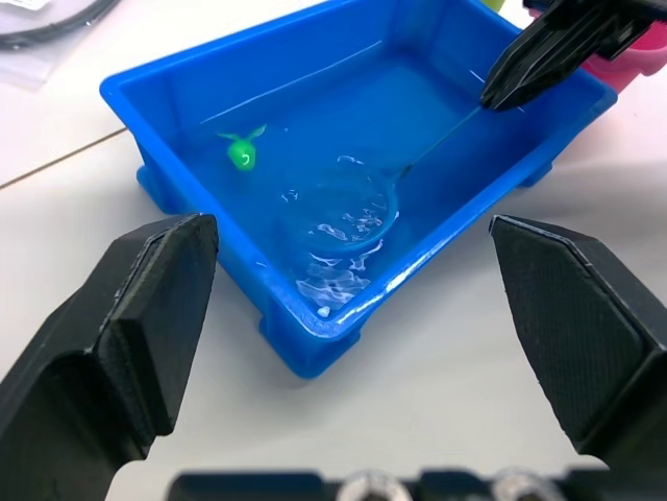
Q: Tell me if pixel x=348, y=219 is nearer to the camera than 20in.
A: Yes
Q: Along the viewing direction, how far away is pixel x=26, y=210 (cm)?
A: About 25.8cm
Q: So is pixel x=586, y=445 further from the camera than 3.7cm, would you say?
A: Yes
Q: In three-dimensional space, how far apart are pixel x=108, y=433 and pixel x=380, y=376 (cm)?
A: About 19.0cm
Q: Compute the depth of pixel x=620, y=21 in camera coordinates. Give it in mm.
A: About 216mm
